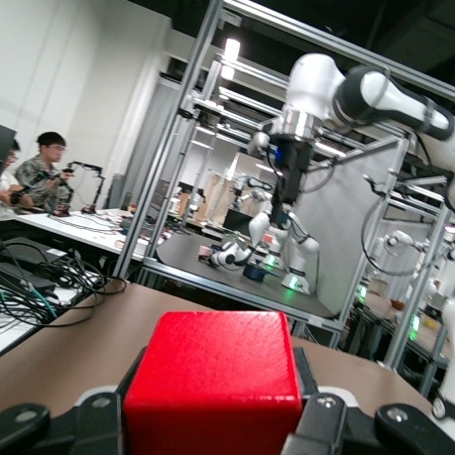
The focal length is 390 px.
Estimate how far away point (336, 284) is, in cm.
255.2
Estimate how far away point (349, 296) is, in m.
2.340
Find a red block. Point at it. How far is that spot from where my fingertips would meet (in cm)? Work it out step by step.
Where the fingertips would meet: pixel (223, 366), depth ≈ 16.4 cm
Red block: pixel (214, 390), depth ≈ 10.6 cm
Forward = object depth − fingertip depth = 10.6 − 16.4 = -5.8 cm
Right of the fingertips ≈ 0.1 cm
Down from the fingertips ≈ -1.6 cm
Total distance = √(forward² + right² + down²) = √((-5.8)² + 0.1² + (-1.6)²) = 6.0 cm
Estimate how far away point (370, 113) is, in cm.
74.7
